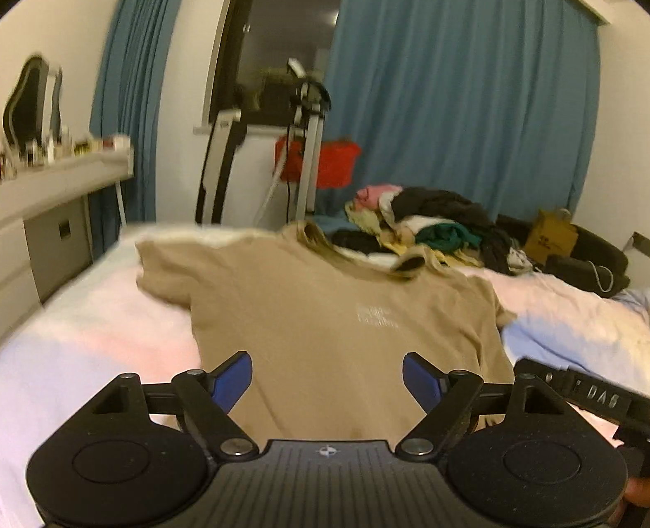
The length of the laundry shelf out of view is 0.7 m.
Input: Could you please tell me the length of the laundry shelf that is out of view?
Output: 0.7 m
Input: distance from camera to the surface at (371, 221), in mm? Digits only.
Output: 1337
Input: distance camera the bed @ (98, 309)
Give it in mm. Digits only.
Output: 320
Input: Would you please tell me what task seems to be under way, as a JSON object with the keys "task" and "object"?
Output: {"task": "handling laundry, possibly folding", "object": "T-shirt"}
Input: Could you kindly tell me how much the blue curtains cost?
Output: Sorry, the photo can't show their price.
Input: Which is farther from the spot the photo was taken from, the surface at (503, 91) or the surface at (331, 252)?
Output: surface at (503, 91)
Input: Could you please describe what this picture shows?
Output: A black gripper is in front of a tan T-shirt spread on a bed, with a heap of clothes, blue curtains and a white dressing table in the background.
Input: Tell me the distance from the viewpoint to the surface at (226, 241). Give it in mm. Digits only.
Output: 554
